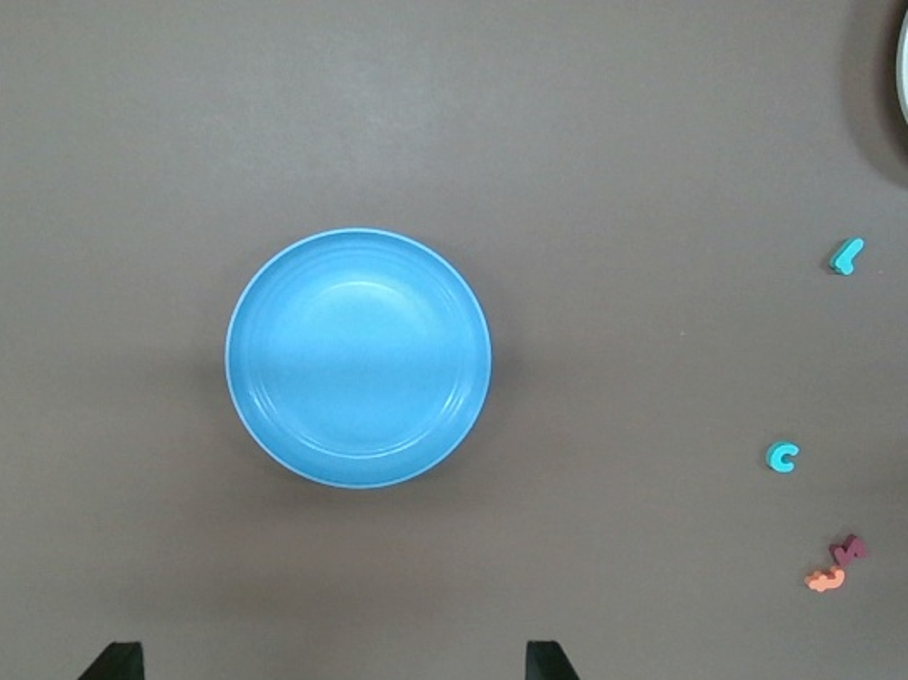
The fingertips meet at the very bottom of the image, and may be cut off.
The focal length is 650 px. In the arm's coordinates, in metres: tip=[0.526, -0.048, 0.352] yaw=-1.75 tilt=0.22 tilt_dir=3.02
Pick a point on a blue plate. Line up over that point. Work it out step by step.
Blue plate: pixel (359, 342)
Going straight down, the gripper lands at: (357, 353)
Gap right in the picture ≈ 0.002 m
Gap up in the picture ≈ 0.008 m
Picture right, in the arm's axes = (cos(yaw), sin(yaw)) = (cos(-1.75), sin(-1.75)) = (-0.178, -0.984)
Picture up, in the arm's axes = (-sin(yaw), cos(yaw)) = (0.984, -0.178)
Move = gap right * picture right + gap up * picture up = 0.002 * (-0.178, -0.984) + 0.008 * (0.984, -0.178) = (0.008, -0.003) m
Goal = tip + move = (0.526, -0.048) + (0.008, -0.003) = (0.534, -0.051) m
Distance to move = sqrt(0.008^2 + (-0.003)^2) = 0.009 m
Lined up to begin with (within 0.02 m)? 0.009 < 0.02, so yes
